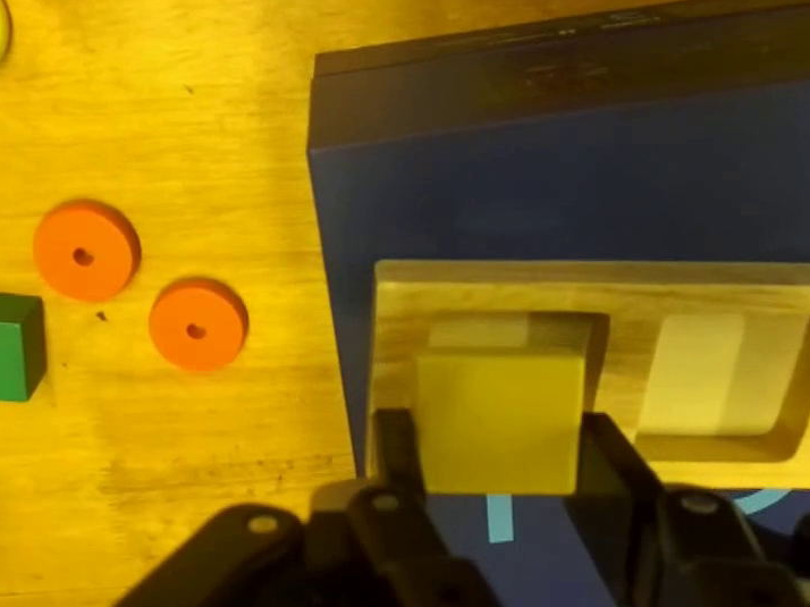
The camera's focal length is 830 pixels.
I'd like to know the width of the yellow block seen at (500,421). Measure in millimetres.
31 mm
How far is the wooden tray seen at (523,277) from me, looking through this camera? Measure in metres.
0.18 m
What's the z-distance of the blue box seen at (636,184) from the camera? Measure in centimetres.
18 cm
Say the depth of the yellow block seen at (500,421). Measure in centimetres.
16 cm
